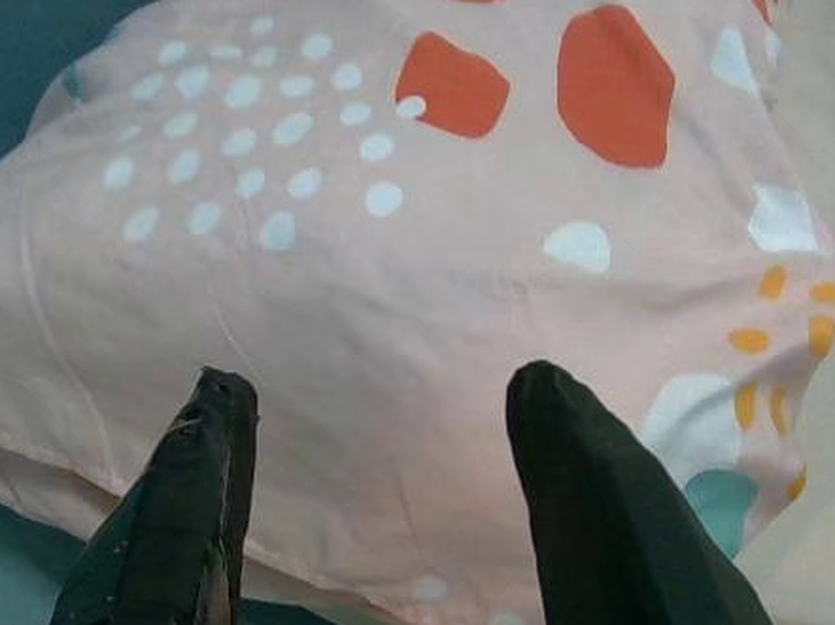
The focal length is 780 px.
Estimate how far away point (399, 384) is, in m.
0.253
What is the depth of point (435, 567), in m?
0.273
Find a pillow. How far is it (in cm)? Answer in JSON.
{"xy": [444, 212], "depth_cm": 25.9}
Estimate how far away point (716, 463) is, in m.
0.256
